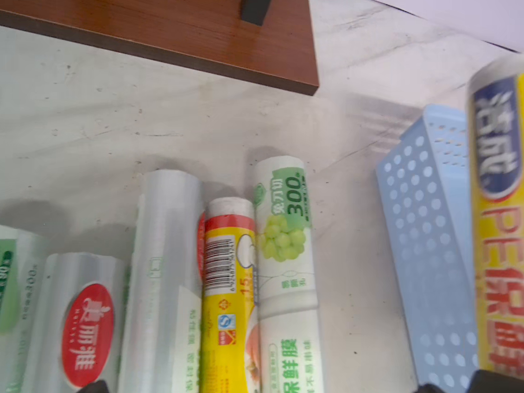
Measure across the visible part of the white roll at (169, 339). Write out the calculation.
Physical size ≈ 4.5 cm
Edges: (124, 337), (199, 341)
Size in pixels = √((199 - 124)² + (341 - 337)²) = 75 px
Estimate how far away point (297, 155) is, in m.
0.322
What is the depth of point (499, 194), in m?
0.146
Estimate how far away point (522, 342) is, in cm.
13.8
